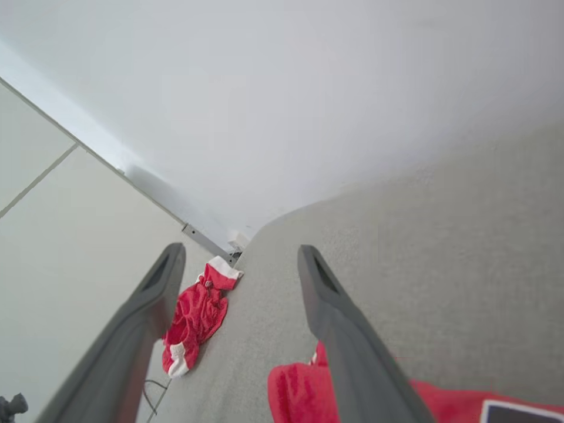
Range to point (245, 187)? ~100.1 centimetres
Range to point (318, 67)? ~57.6 centimetres
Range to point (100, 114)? ~99.6 centimetres
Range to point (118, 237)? ~98.7 centimetres
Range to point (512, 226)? ~23.8 centimetres
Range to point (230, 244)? ~133.3 centimetres
